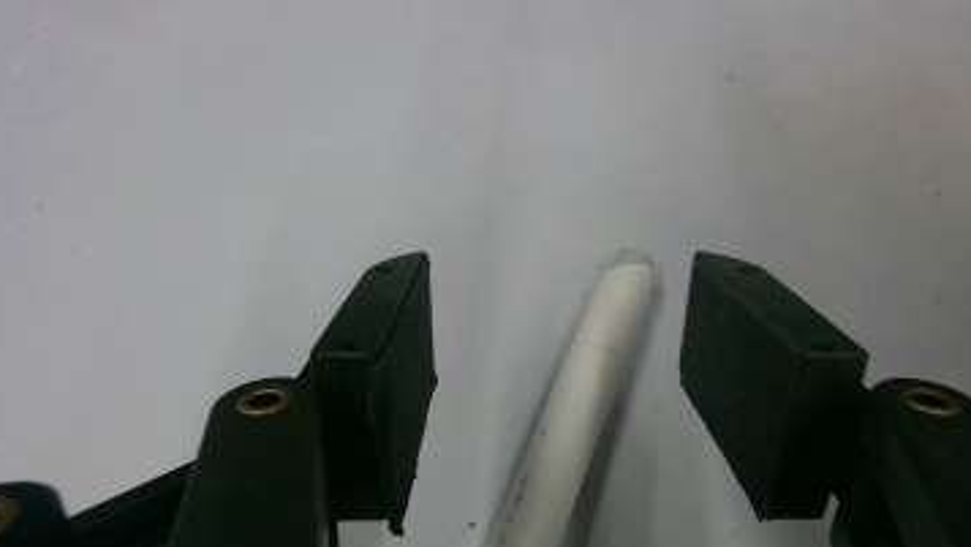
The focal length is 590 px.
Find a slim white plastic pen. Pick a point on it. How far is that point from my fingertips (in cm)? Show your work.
Where the fingertips would meet: at (542, 301), depth ≈ 10.8 cm
Slim white plastic pen: at (526, 534), depth ≈ 11.2 cm
Forward = object depth − fingertip depth = 11.2 − 10.8 = 0.4 cm
Right of the fingertips ≈ -0.3 cm
Down from the fingertips ≈ 4.4 cm
Total distance = √(forward² + right² + down²) = √(0.4² + (-0.3)² + 4.4²) = 4.4 cm
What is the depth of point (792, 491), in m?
0.08
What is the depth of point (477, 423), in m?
0.13
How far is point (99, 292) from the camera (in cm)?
15.6
